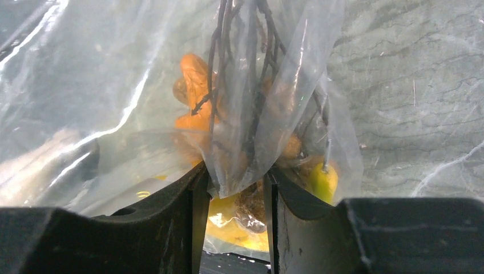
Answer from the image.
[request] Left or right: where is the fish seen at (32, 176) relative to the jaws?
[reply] Left
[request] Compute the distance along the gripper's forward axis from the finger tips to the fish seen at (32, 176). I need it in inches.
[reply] Approximately 2.1 inches
